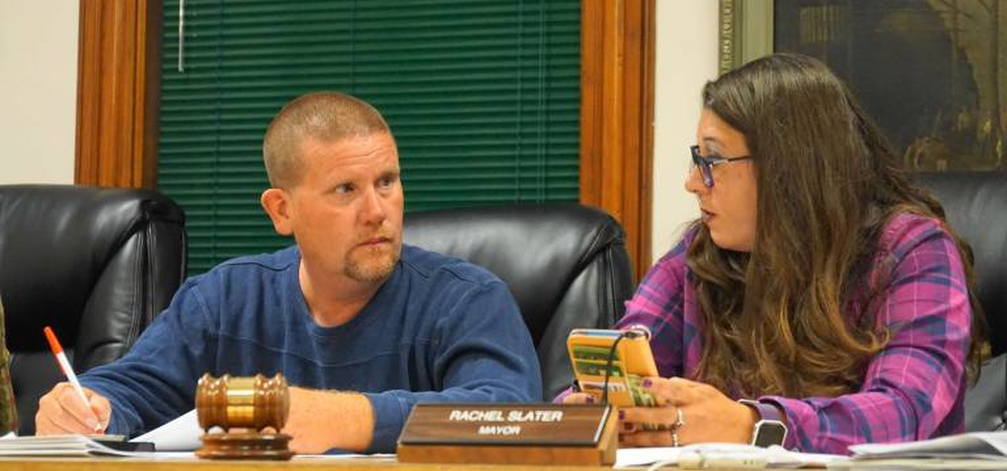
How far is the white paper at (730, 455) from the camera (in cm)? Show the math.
Opposite edges: (616, 455), (848, 456)
Physical size ≈ 19.5 cm
Size in the image = √((848 − 616)² + (456 − 455)²) = 232 px
Focal length ≈ 2910 px
Distance = focal length × physical size / size in the image = 2910 × 19.5 / 232 = 244.6 cm
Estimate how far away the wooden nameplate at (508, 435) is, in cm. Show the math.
Opposite edges: (399, 435), (617, 435)
Physical size ≈ 18.6 cm
Size in the image = 617 − 399 = 218 px
Distance = focal length × physical size / size in the image = 2910 × 18.6 / 218 = 248.3 cm
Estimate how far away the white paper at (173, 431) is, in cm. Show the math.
Opposite edges: (131, 441), (195, 410)
Physical size ≈ 8.3 cm
Size in the image = √((195 − 131)² + (441 − 410)²) = 71 px
Distance = focal length × physical size / size in the image = 2910 × 8.3 / 71 = 340.2 cm
